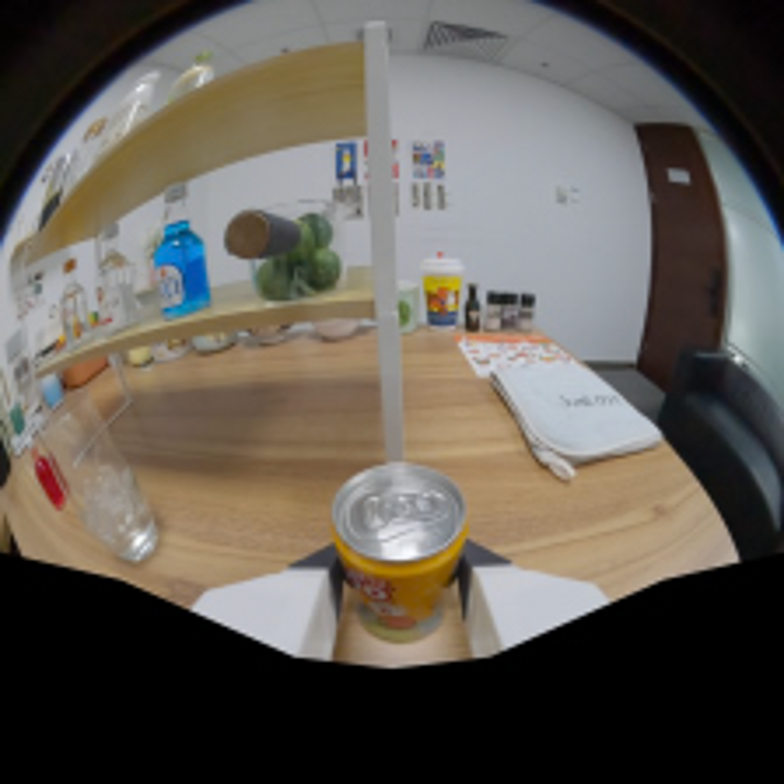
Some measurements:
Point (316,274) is 173 mm above the table.
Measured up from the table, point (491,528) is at 0 mm.
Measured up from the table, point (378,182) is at 218 mm.
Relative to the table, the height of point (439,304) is 61 mm.
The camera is 188 mm above the table.
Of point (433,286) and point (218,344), point (218,344) is lower.
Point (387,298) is 159 mm above the table.
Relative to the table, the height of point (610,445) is 18 mm.
